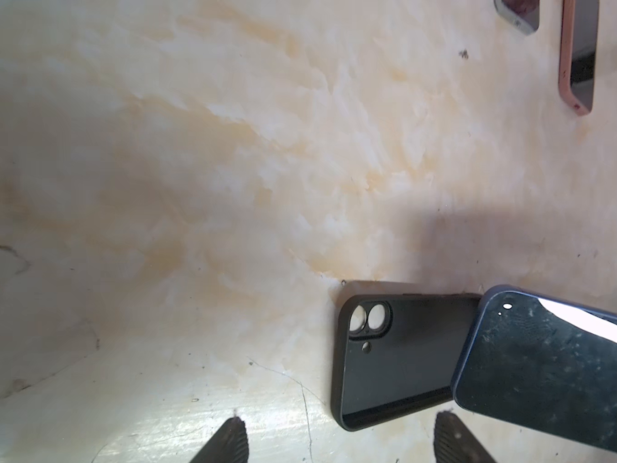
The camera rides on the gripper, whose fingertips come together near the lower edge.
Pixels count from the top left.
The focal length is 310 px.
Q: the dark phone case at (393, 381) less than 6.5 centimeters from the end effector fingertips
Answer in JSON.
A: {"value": false}
